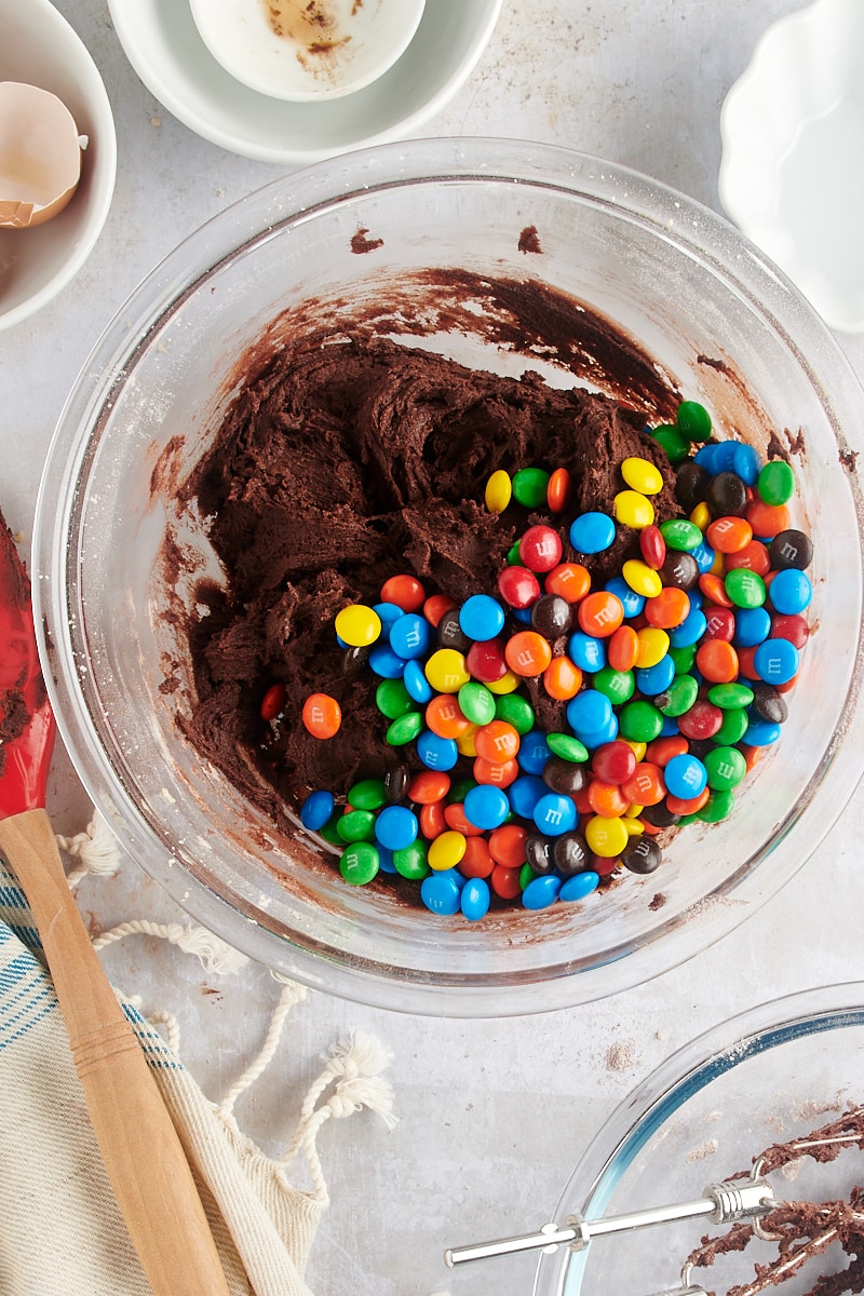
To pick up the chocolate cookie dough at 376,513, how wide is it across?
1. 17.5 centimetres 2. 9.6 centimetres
1.
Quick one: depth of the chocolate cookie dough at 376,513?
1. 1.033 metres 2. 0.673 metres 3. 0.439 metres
3.
